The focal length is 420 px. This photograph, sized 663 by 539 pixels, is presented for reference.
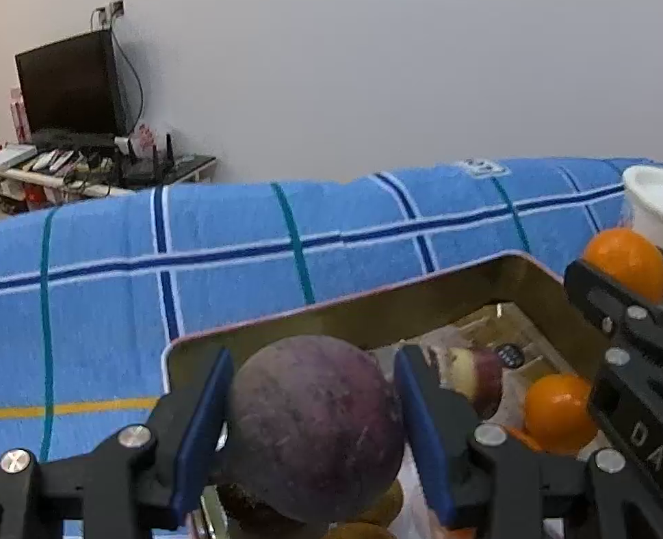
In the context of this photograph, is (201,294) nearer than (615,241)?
No

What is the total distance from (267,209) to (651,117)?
1108 millimetres

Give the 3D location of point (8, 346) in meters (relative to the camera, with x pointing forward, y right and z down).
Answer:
(0.190, -0.189, 0.048)

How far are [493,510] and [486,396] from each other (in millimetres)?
116

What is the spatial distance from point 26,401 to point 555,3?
3.942ft

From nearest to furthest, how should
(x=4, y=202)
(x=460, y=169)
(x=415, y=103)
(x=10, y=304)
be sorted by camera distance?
1. (x=10, y=304)
2. (x=460, y=169)
3. (x=415, y=103)
4. (x=4, y=202)

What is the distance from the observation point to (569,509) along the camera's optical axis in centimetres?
6.5

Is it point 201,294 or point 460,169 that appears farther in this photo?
point 460,169

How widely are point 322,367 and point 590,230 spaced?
0.281 m

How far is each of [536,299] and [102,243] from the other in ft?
0.848

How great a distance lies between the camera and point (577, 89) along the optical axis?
87.7cm

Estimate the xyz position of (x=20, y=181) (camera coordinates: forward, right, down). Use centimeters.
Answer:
(158.6, -149.8, -41.0)

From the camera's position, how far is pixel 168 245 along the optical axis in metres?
0.230

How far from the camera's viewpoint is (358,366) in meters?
0.097

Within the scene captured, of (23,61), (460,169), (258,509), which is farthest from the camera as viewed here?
(23,61)

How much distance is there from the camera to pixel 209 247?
0.766ft

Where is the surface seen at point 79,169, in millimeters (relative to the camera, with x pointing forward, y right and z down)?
(1371, -968, -379)

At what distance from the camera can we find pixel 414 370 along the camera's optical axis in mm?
102

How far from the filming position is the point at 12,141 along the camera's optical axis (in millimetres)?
1992

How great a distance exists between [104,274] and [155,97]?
1.467 metres

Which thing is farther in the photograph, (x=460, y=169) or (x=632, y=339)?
(x=460, y=169)

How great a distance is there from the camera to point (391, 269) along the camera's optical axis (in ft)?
0.803

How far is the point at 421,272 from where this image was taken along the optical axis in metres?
0.247
